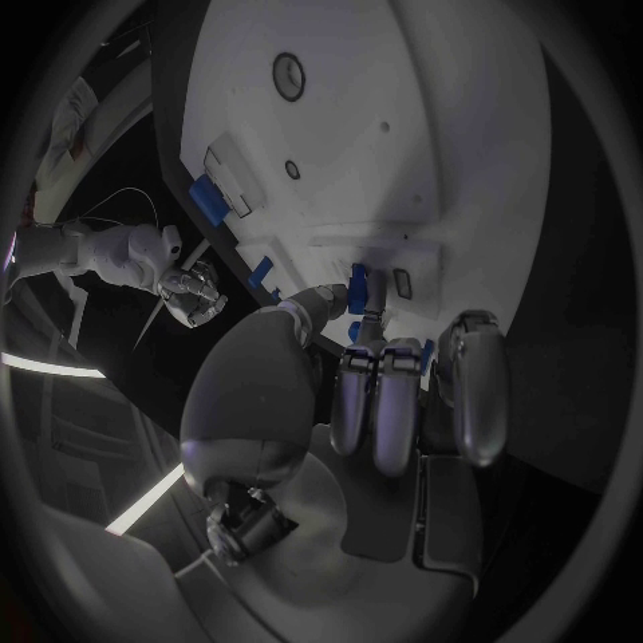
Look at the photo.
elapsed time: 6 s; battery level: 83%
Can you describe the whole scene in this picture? A robotic hand with metallic fingers reaches toward a pale surface that holds several small blue objects. Another robotic arm and hand can be seen at the left. The view is round and dim, with dark areas around the edges and bright strips at the lower left.
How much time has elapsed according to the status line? The elapsed time is 6 s.
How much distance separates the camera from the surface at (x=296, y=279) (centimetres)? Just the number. 23.7
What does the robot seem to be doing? Handling a small blue object
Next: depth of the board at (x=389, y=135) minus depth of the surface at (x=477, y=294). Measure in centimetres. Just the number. -3.0
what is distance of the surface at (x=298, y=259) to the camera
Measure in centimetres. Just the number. 20.9
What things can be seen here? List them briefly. Robotic hand, second robot arm, pale surface, small blue objects, bright strips
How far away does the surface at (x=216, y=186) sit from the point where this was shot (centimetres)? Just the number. 19.0
